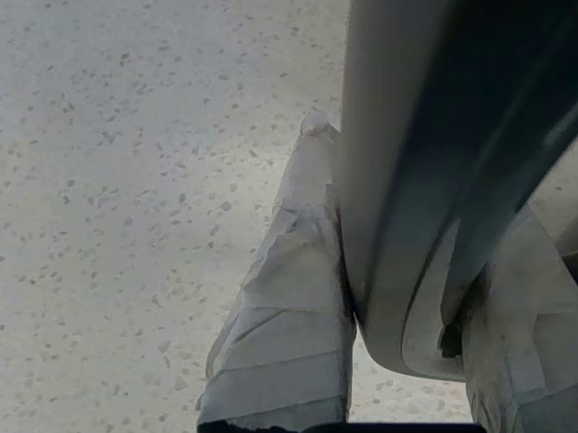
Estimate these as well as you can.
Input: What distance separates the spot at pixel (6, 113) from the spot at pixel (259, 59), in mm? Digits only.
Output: 113
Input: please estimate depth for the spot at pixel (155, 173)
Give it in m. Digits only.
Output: 0.230
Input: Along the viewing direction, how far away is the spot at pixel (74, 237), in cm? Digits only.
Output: 22.3
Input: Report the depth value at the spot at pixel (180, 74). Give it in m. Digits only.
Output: 0.250
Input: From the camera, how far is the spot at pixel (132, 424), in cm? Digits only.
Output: 19.1
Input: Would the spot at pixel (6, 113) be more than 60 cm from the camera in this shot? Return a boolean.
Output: False
